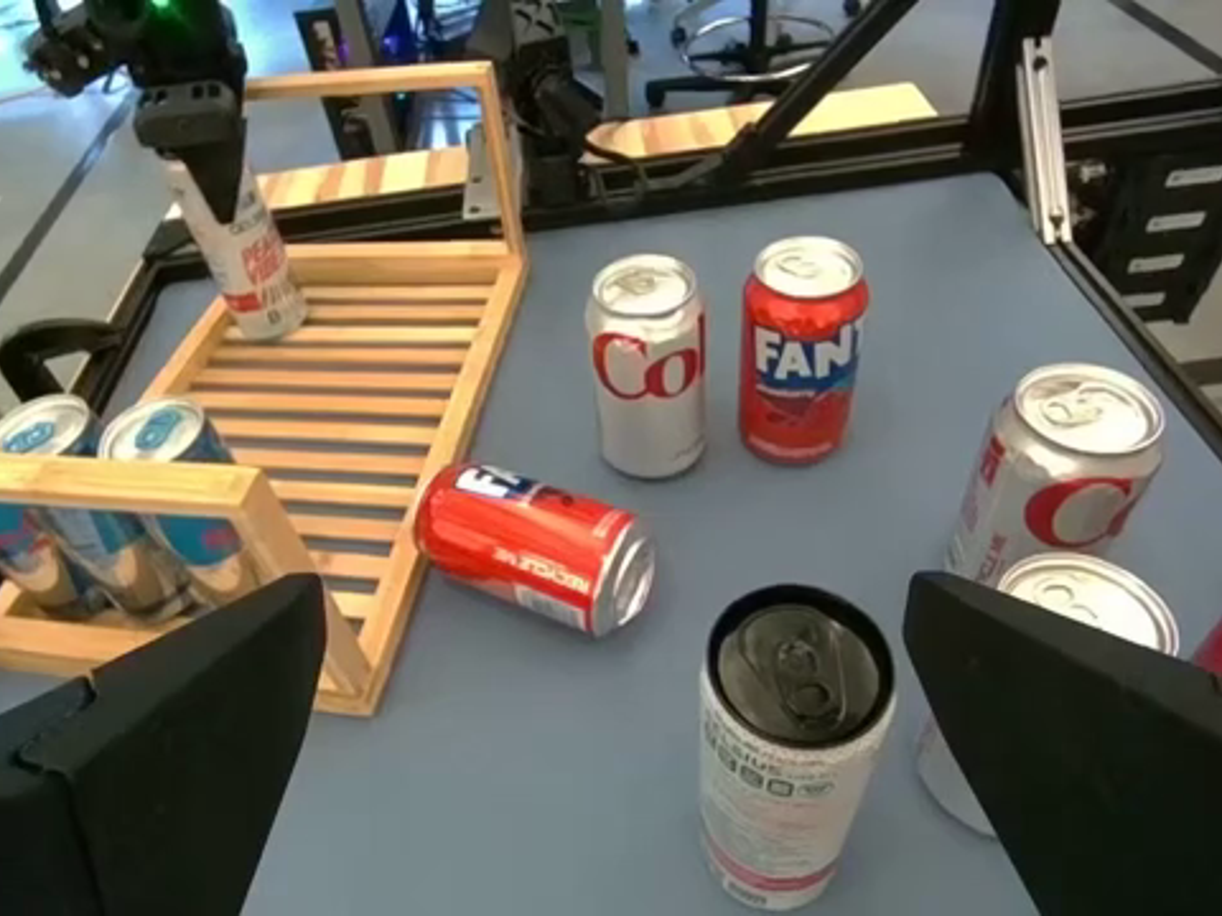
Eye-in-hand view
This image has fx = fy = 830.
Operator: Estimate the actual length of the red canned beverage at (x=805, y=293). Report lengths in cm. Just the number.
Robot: 13.3
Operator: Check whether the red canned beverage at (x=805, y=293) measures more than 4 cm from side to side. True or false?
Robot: true
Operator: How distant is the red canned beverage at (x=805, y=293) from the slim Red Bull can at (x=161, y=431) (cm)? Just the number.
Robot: 32.7
